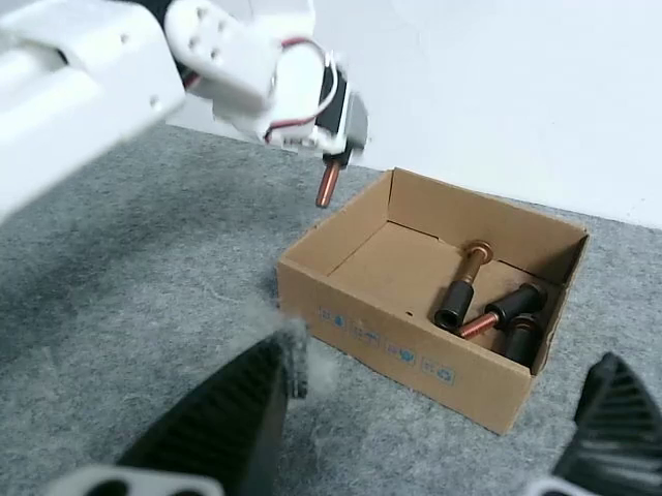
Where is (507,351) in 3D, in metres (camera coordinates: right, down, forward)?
(0.104, 0.066, 0.298)

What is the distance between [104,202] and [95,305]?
0.14 m

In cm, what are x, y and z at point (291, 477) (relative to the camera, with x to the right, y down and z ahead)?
(-2.6, 11.0, 22.4)

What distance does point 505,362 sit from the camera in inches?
9.25

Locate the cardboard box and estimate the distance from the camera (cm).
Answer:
(352, 304), 26.3 cm

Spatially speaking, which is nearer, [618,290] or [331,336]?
[331,336]

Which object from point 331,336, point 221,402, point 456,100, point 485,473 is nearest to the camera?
point 221,402

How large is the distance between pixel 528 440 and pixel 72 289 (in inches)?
11.65

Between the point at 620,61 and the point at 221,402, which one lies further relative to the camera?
the point at 620,61

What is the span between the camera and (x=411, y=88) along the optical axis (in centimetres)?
46.7

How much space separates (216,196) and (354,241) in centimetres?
13.7

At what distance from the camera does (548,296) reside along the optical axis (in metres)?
0.36

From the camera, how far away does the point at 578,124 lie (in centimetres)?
43.8

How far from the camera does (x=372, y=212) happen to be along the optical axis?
1.327 feet

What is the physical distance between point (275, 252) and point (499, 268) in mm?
184

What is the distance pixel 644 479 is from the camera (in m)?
0.08

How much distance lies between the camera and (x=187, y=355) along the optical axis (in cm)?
27.6

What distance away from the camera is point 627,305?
35.3 centimetres
